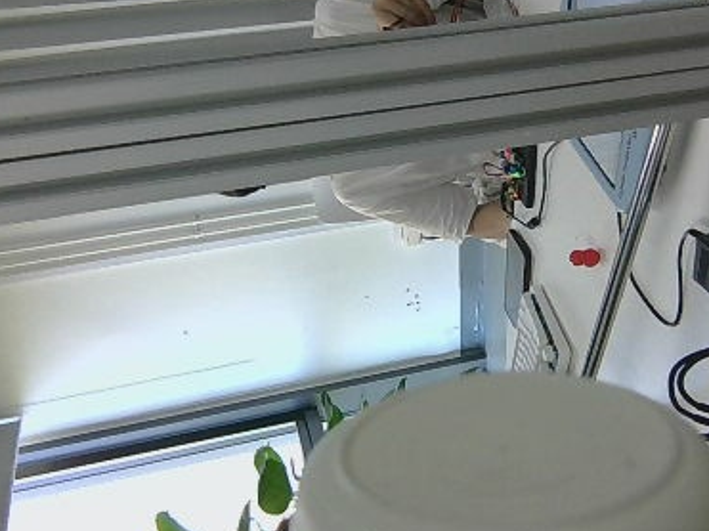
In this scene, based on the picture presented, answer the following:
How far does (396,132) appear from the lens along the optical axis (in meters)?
0.442

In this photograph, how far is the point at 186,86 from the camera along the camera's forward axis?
0.406 meters

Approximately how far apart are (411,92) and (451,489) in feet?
1.108

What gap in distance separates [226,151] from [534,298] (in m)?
0.910

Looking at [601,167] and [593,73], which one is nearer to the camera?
[593,73]

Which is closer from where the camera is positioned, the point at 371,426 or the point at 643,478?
the point at 643,478

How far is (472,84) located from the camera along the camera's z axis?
1.416 feet

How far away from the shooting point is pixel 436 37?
424 mm

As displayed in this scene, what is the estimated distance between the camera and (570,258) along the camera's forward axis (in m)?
1.056

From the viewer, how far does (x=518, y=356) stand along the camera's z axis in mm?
1357

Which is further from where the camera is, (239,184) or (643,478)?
(239,184)

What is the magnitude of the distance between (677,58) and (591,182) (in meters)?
0.593

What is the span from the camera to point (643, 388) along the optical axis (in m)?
0.993

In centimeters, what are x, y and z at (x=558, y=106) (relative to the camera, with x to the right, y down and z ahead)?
(10.5, -8.2, 44.9)

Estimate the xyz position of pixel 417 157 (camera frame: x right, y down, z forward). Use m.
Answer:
(0.032, -0.055, 0.446)

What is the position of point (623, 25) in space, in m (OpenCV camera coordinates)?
(0.135, -0.121, 0.434)

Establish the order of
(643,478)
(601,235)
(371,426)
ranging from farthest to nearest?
1. (601,235)
2. (371,426)
3. (643,478)

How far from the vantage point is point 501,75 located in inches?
17.04

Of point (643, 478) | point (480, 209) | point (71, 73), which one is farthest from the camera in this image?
point (480, 209)

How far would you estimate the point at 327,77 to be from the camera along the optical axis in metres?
0.416

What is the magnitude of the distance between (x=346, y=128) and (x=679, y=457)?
1.100ft

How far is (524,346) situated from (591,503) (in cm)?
123.1

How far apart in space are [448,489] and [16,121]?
0.346m
